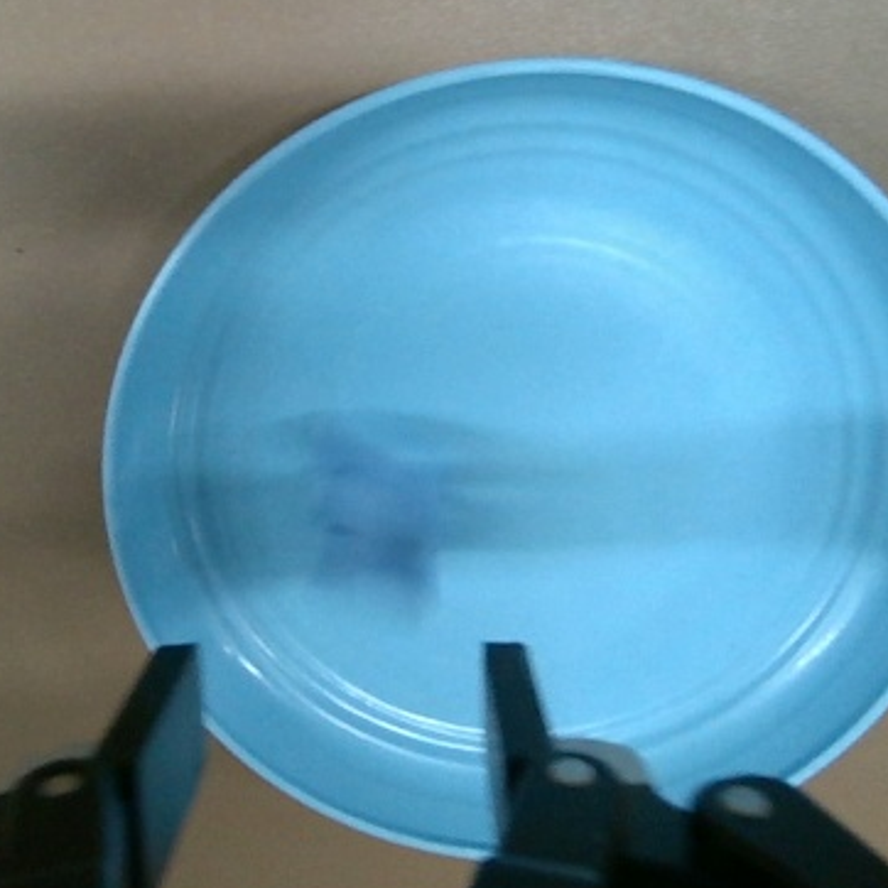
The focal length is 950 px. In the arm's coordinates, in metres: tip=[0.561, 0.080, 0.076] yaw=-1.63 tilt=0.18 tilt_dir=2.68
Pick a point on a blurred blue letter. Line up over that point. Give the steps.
Blurred blue letter: pixel (376, 511)
Where the gripper would land: (377, 498)
Error right in the picture ≈ 0.000 m
Error up in the picture ≈ -0.003 m
Picture right, in the arm's axes = (cos(yaw), sin(yaw)) = (cos(-1.63), sin(-1.63)) = (-0.059, -0.998)
Picture up, in the arm's axes = (-sin(yaw), cos(yaw)) = (0.998, -0.059)
Move = error right * picture right + error up * picture up = 0.000 * (-0.059, -0.998) + (-0.003) * (0.998, -0.059) = (-0.003, 0.000) m
Target = tip + move = (0.561, 0.080) + (-0.003, 0.000) = (0.558, 0.080) m
Length of the move = sqrt((-0.003)^2 + 0.000^2) = 0.003 m
Already lined up (within 0.02 m)? 0.003 < 0.02, so yes
